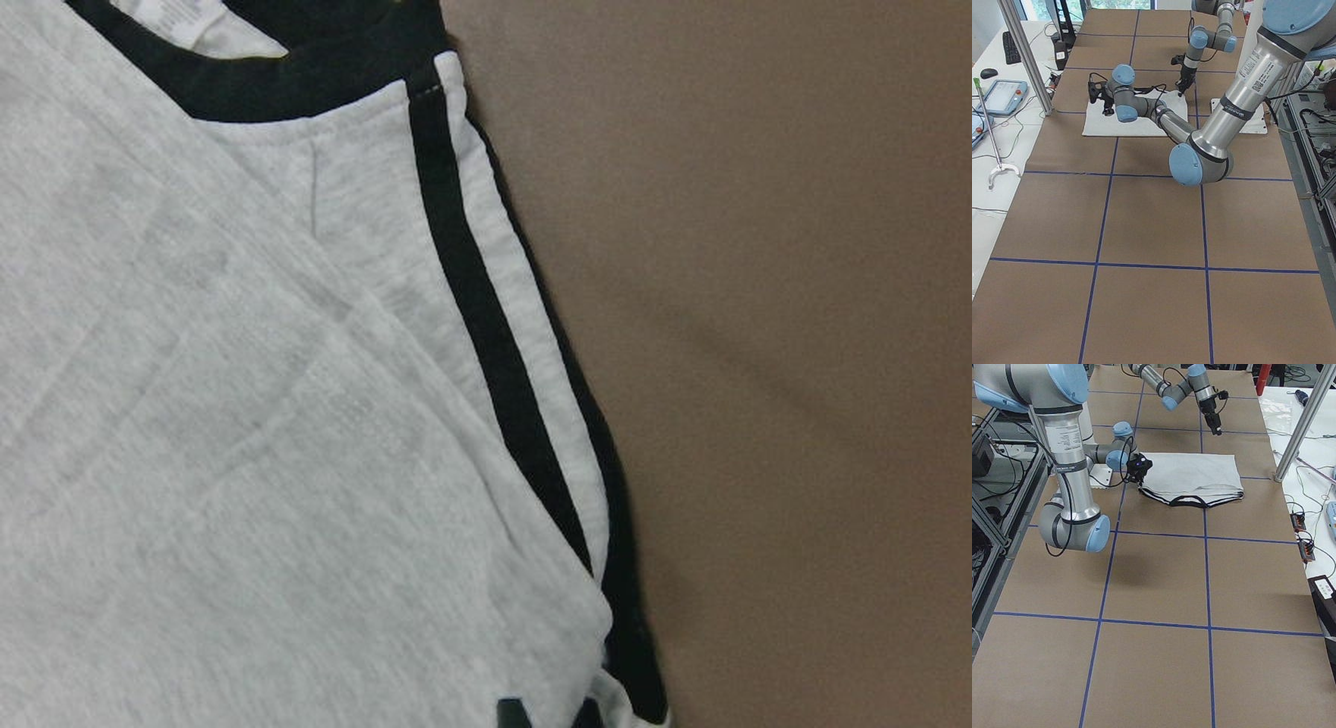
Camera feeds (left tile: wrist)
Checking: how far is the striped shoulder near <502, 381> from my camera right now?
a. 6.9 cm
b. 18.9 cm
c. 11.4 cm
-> b.
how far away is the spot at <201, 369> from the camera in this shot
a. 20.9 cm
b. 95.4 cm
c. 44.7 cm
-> a.
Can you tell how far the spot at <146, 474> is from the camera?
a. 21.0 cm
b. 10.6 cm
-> a.
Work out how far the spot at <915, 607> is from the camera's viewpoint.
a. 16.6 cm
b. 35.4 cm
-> a.
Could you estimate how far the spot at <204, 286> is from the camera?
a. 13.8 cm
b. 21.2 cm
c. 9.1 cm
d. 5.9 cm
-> b.
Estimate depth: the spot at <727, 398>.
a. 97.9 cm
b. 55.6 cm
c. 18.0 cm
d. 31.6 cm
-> c.
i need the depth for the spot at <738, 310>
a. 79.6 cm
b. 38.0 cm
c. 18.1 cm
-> c.
